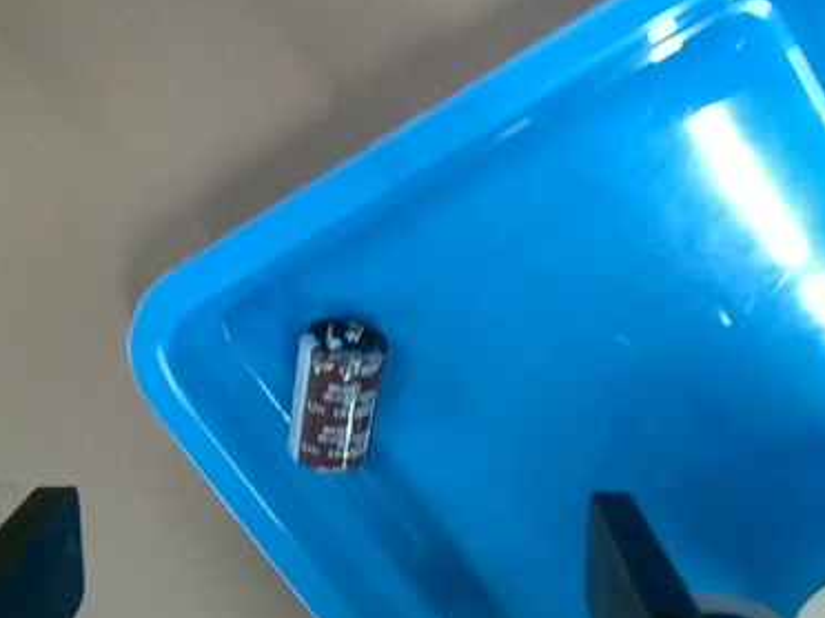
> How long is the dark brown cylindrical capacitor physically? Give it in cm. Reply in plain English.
About 5.2 centimetres, I think.
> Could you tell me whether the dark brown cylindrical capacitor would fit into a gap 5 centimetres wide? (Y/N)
Y.
